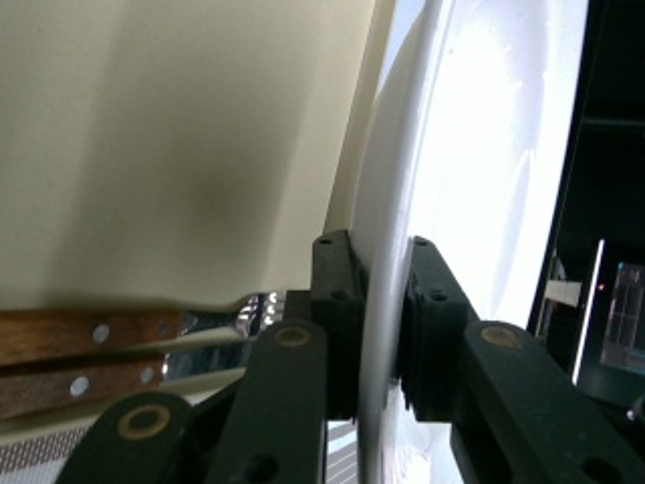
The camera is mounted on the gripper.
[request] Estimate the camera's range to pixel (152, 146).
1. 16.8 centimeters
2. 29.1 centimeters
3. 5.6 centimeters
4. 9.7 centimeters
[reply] 1. 16.8 centimeters
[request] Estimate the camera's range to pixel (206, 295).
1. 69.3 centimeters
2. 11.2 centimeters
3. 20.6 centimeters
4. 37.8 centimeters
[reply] 3. 20.6 centimeters
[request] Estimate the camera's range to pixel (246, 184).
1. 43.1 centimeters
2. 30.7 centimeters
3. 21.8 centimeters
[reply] 3. 21.8 centimeters
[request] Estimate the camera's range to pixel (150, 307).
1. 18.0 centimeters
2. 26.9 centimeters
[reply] 1. 18.0 centimeters
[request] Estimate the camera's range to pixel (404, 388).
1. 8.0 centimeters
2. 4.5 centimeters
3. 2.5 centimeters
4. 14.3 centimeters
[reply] 1. 8.0 centimeters
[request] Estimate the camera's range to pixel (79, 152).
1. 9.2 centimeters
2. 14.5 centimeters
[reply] 2. 14.5 centimeters
